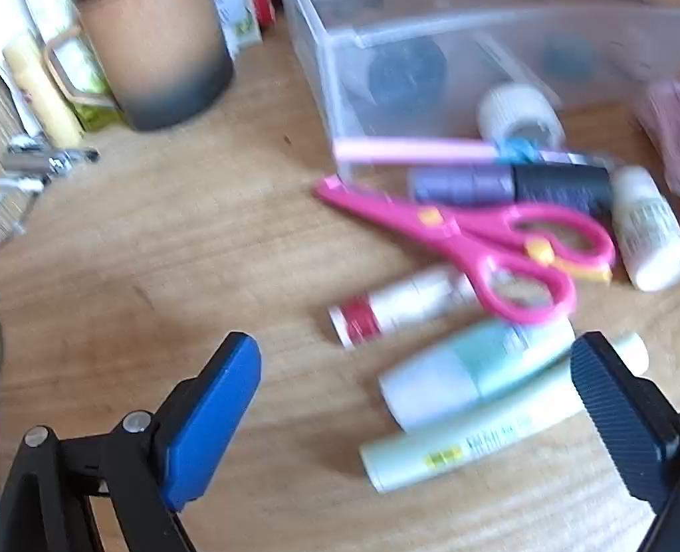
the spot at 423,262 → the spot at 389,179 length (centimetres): 5.1
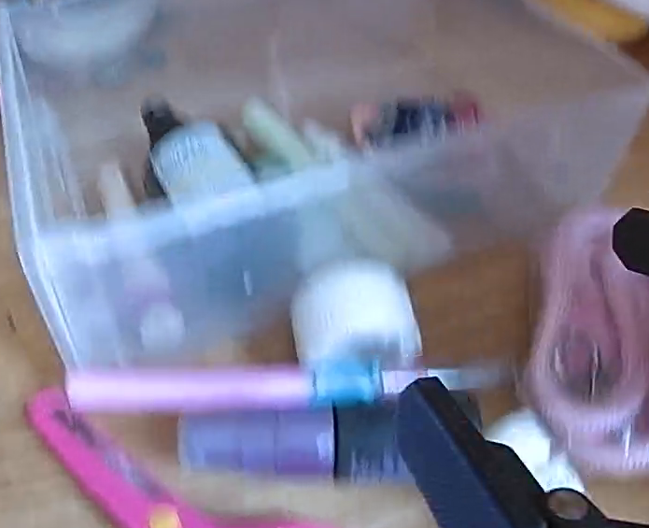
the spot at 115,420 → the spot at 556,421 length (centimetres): 14.2
